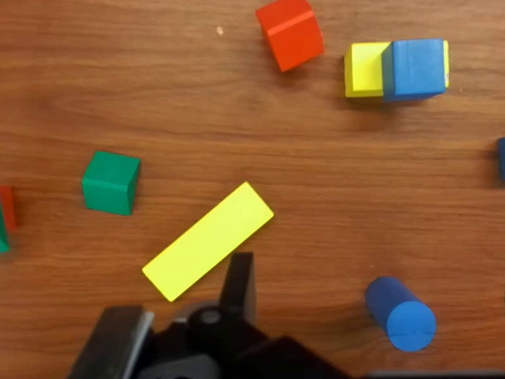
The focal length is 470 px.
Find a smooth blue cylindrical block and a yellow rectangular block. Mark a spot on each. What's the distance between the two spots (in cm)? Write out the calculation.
Smooth blue cylindrical block: pixel (402, 315), depth ≈ 29.0 cm
Yellow rectangular block: pixel (364, 68), depth ≈ 29.7 cm
Offset across the image ≈ 15.6 cm
Depth offset = 29.7 - 29.0 = 0.7 cm
Straight-line distance = sqrt(offset across the image^2 + depth offset^2) = sqrt(15.6^2 + 0.7^2) = 15.6 cm
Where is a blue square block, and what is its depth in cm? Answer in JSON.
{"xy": [419, 68], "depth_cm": 26.8}
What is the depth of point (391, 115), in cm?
32.8
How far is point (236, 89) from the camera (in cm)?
32.2
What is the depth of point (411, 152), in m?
0.33
